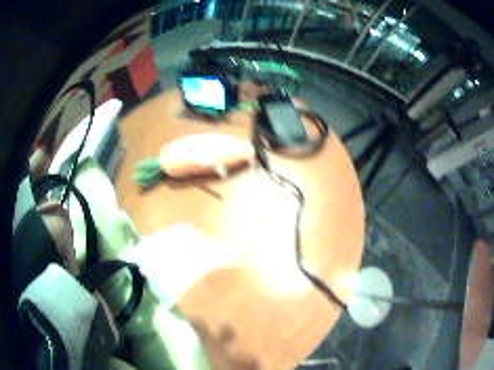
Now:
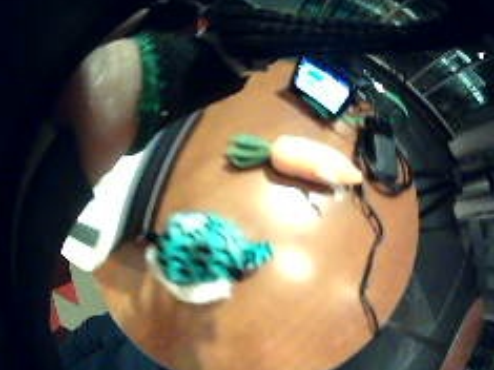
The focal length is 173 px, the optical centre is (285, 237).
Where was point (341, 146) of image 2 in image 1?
[239, 132]
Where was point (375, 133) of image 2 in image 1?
[266, 106]
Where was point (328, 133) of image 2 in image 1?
[223, 126]
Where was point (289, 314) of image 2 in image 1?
[217, 308]
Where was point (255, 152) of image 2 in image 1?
[154, 167]
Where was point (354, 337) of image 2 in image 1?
[311, 322]
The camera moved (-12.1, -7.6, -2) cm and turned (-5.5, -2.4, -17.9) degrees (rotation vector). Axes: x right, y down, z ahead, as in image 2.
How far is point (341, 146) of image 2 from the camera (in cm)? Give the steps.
Match in image 1: (239, 132)
Lens distortion: too large to triangulate
Depth by eye ≈ 30.6 cm
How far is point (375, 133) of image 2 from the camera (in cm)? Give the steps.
Match in image 1: (266, 106)
Lens distortion: too large to triangulate
Depth by eye ≈ 28.0 cm
